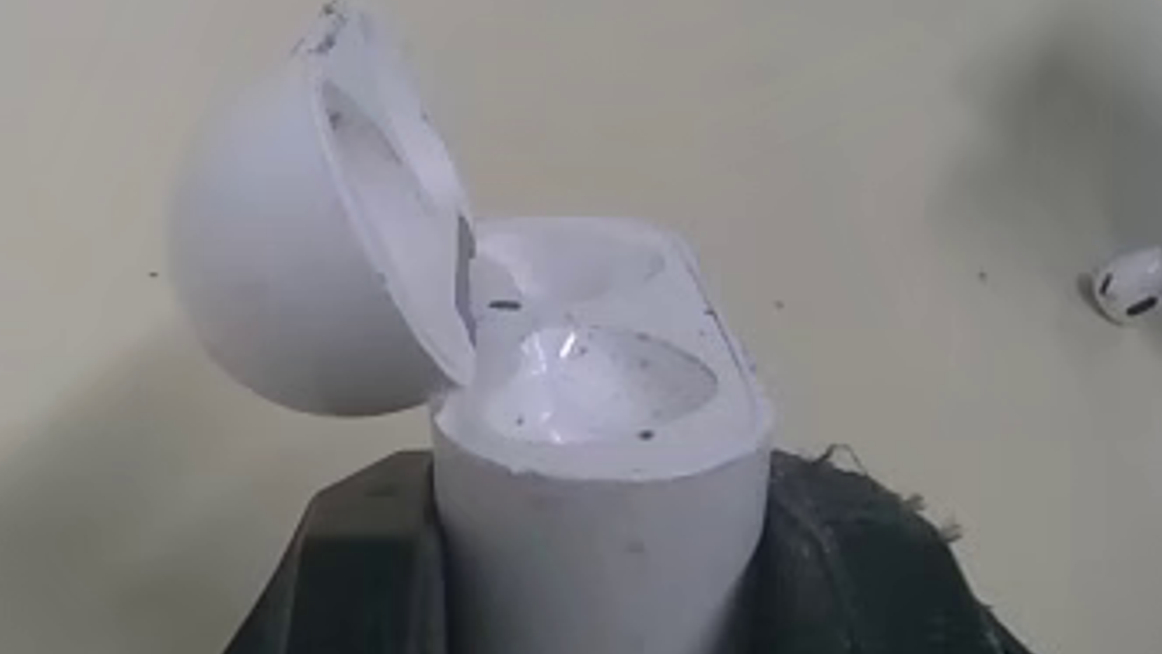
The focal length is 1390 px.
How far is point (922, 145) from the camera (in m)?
0.312
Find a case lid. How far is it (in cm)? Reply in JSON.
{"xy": [323, 243], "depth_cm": 7.9}
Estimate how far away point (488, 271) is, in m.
0.092
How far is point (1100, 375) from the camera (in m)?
0.274
